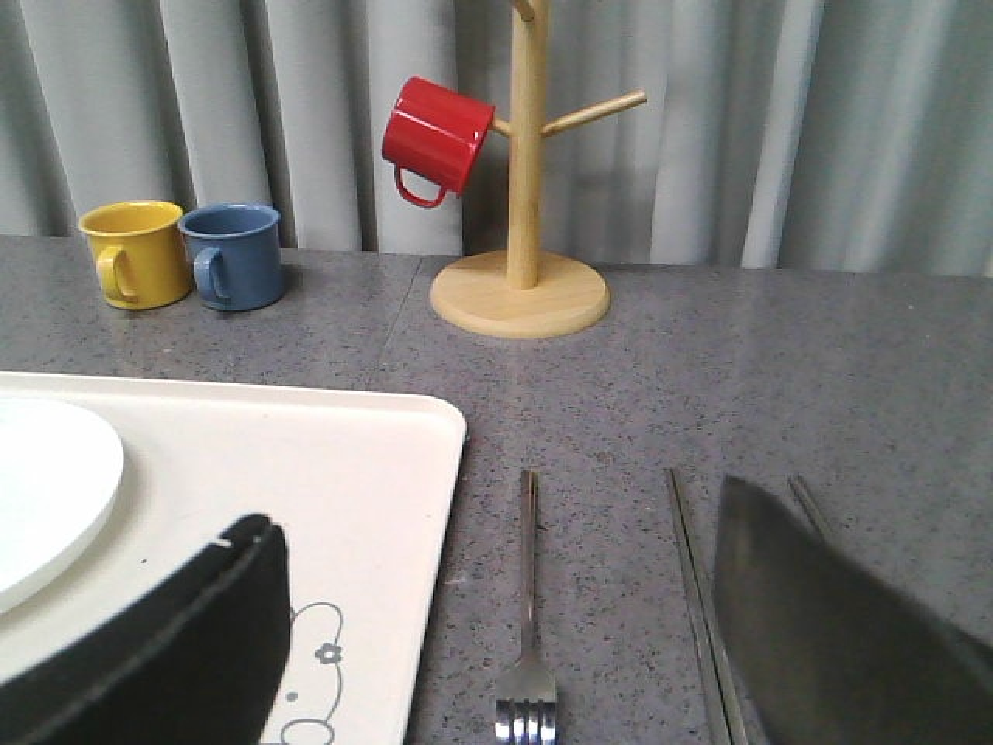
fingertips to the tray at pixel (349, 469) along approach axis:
28.7cm
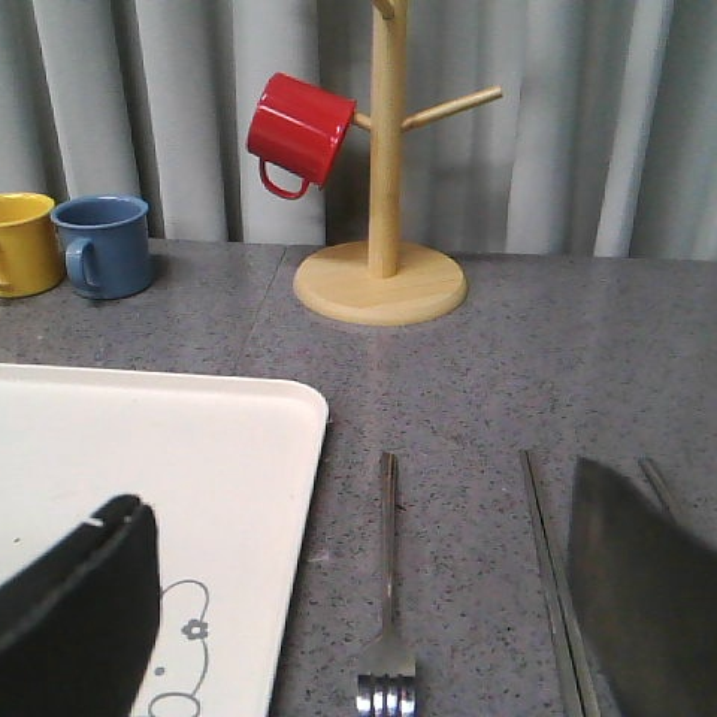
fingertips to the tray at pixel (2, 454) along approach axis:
28.0cm
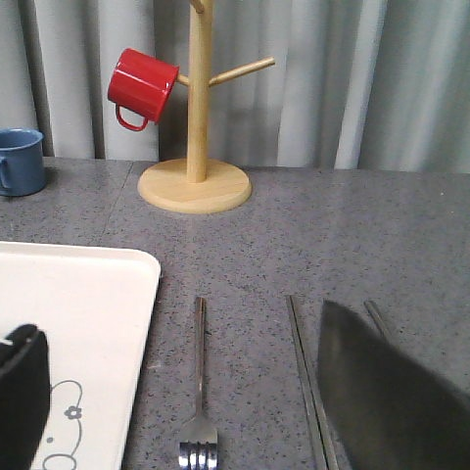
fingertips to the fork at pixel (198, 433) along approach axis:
15.2cm
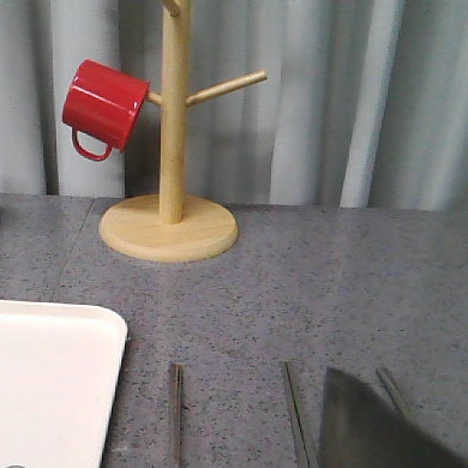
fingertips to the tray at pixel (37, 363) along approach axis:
28.7cm
